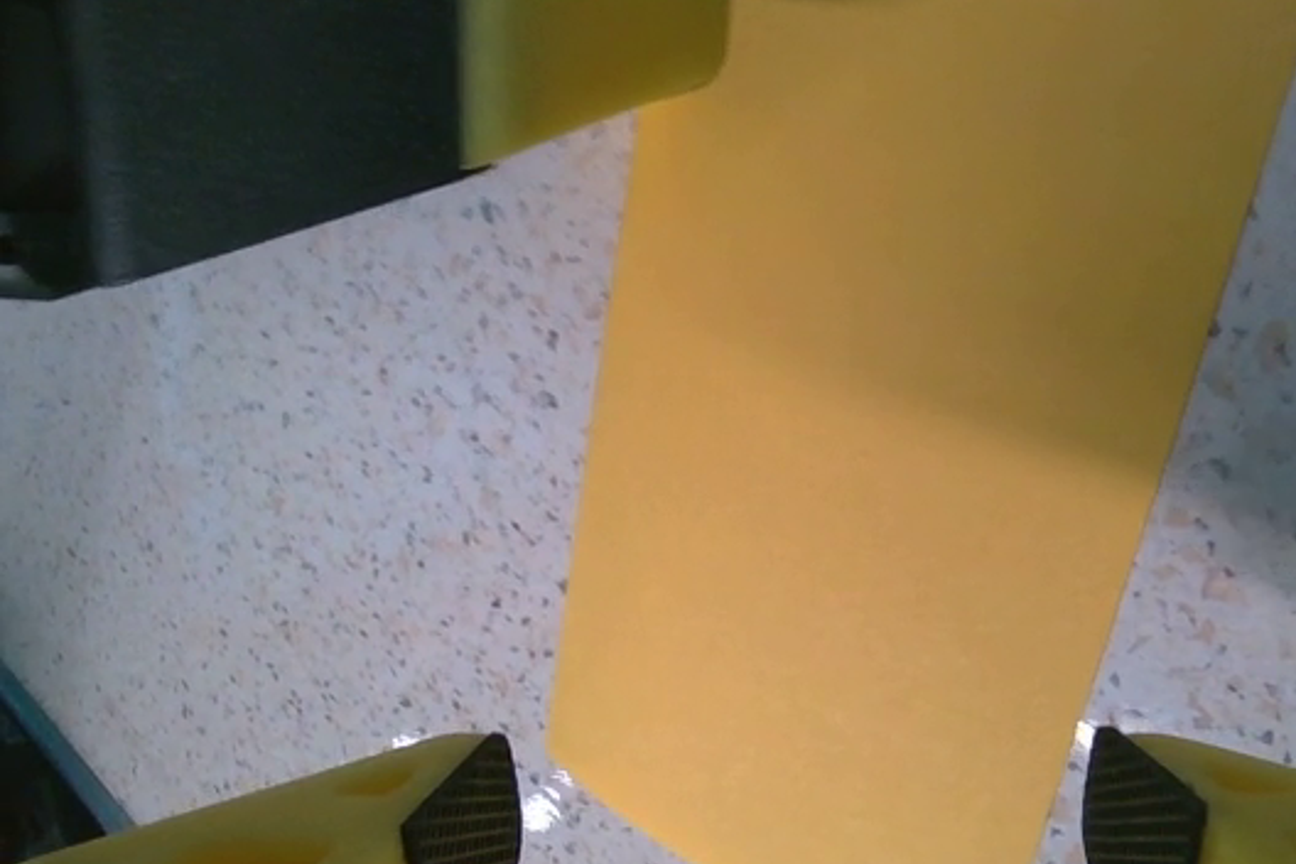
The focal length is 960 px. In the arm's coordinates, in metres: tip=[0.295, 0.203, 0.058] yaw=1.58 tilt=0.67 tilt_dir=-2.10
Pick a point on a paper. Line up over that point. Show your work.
Paper: pixel (929, 241)
Going straight down, the gripper lands at: (1006, 629)
Gap right in the image: about -0.012 m
Gap up in the image: about 0.053 m
Image right, in the arm's axes = (cos(yaw), sin(yaw)) = (cos(1.58), sin(1.58)) = (-0.009, 1.000)
Image up, in the arm's axes = (-sin(yaw), cos(yaw)) = (-1.000, -0.009)
Move = gap right * image right + gap up * image up = -0.012 * (-0.009, 1.000) + 0.053 * (-1.000, -0.009) = (-0.053, -0.012) m
Goal = tip + move = (0.295, 0.203) + (-0.053, -0.012) = (0.242, 0.191) m
Distance to move = sqrt((-0.053)^2 + (-0.012)^2) = 0.054 m
Lined up before moving (within 0.02 m)? 0.054 >= 0.02, so no
